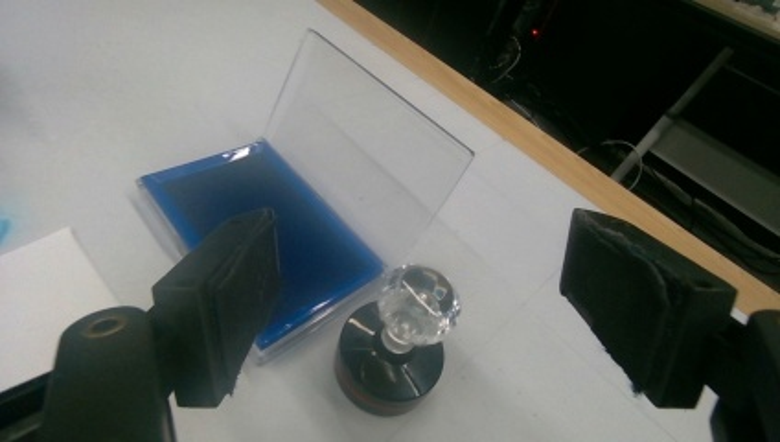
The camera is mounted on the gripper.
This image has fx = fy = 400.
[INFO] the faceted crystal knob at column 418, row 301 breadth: 33 millimetres
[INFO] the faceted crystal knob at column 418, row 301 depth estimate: 157 millimetres
